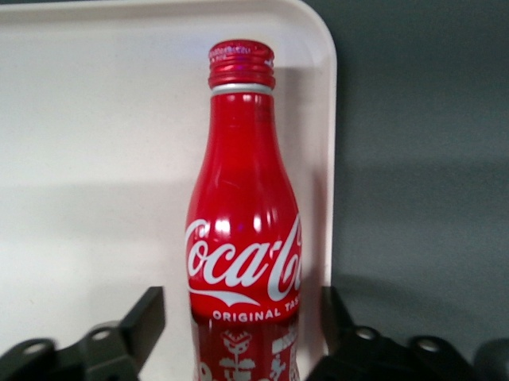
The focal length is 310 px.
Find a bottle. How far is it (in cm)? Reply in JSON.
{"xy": [242, 230], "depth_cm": 12.0}
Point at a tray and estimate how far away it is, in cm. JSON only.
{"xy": [105, 94], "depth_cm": 17.2}
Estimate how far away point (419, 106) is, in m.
0.156
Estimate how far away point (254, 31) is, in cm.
15.9
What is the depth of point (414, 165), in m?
0.159
